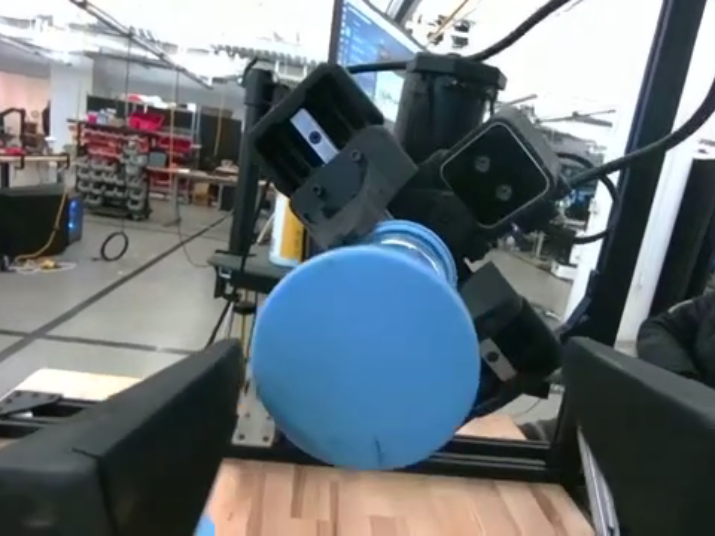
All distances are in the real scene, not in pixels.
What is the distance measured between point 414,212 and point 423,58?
113mm

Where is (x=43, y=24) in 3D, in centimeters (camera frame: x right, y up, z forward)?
(-295.5, 229.5, 454.3)

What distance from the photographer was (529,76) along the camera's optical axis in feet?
16.16

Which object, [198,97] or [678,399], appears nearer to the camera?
[678,399]

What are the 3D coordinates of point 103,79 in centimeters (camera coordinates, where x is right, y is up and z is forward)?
(-255.1, 189.3, 484.5)

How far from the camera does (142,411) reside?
0.07 m

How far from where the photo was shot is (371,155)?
0.21 metres

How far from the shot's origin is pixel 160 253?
464.7 centimetres

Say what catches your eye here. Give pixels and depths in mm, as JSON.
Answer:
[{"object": "blue-capped spool", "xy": [365, 358], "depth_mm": 90}]

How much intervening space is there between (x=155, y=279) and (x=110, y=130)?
2.01 m

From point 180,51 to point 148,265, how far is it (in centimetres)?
224.8

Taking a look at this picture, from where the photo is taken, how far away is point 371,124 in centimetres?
23.1

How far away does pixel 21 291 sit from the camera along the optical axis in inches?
128.39

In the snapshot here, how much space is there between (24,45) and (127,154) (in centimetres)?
127.5

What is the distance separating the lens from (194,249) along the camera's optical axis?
4.96 m

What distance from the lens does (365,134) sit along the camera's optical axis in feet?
0.71

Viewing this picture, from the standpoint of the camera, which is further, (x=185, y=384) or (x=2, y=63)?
(x=2, y=63)

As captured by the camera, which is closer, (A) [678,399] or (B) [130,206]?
(A) [678,399]
